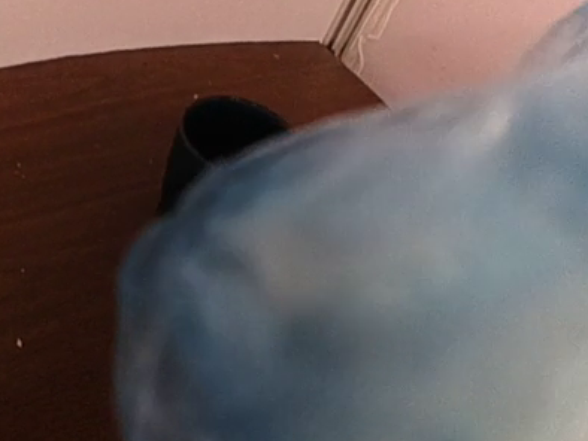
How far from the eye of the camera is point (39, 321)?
10.89 inches

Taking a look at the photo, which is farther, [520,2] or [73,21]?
[520,2]

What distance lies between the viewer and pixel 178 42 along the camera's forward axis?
0.556 meters

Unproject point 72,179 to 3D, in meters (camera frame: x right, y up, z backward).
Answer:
(-0.170, 0.035, -0.361)

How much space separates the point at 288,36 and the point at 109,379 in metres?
0.545

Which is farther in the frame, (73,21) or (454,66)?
(454,66)

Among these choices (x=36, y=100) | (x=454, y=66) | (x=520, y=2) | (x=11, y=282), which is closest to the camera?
(x=11, y=282)

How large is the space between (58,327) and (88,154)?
0.530 feet

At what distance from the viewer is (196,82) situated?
20.13 inches

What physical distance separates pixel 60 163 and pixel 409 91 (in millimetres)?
497

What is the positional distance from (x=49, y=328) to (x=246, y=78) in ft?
1.220

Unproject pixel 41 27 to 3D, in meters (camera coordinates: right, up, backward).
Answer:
(-0.241, 0.195, -0.425)

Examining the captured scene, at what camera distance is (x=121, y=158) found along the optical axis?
39.5 cm

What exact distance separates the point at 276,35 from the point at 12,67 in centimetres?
35.7

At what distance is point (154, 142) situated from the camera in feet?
1.394

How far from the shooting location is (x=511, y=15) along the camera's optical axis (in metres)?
0.554

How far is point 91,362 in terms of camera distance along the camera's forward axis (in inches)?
10.78

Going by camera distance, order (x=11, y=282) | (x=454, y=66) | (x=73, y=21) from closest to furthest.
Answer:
(x=11, y=282) → (x=73, y=21) → (x=454, y=66)

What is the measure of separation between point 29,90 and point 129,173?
0.464 ft

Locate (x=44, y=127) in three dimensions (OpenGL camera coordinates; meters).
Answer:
(-0.209, 0.084, -0.386)

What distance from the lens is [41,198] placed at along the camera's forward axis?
338 mm

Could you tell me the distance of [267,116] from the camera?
365 millimetres
